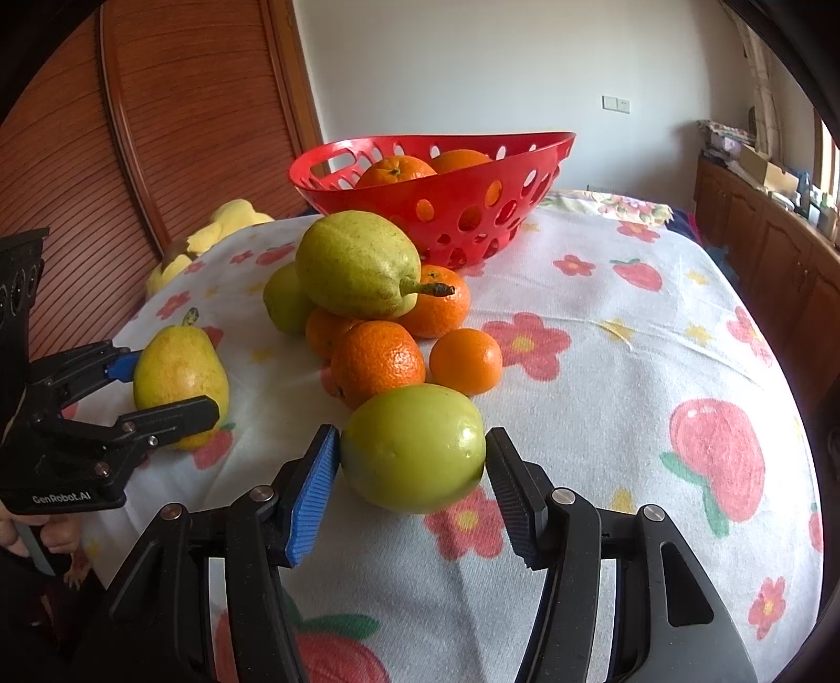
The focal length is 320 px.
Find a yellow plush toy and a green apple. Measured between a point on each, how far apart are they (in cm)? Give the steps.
Yellow plush toy: at (237, 214), depth: about 64.8 cm
Green apple: at (412, 446), depth: about 9.6 cm
Difference across the image: about 54.6 cm
Depth difference = 64.8 - 9.6 = 55.2 cm
Distance = sqrt(difference across the image^2 + depth difference^2) = sqrt(54.6^2 + 55.2^2) = 77.6 cm
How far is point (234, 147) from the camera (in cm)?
81.1
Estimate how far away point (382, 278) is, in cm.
14.0
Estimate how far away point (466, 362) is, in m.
0.148
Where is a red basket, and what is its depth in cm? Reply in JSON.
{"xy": [444, 214], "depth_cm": 18.3}
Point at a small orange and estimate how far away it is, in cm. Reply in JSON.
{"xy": [465, 361], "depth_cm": 14.8}
